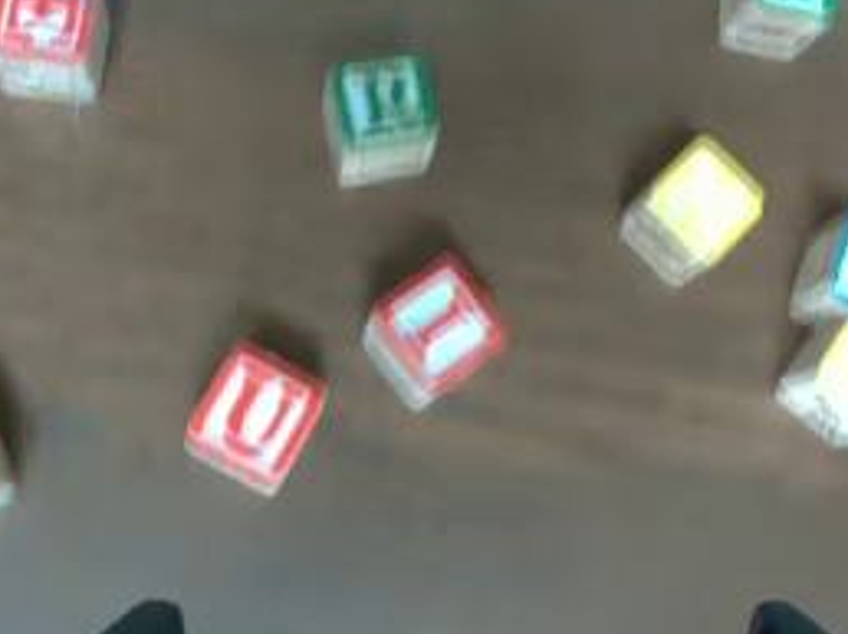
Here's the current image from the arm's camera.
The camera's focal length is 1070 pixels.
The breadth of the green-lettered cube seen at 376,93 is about 0.034 m.
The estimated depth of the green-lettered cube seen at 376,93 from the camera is 0.332 m.
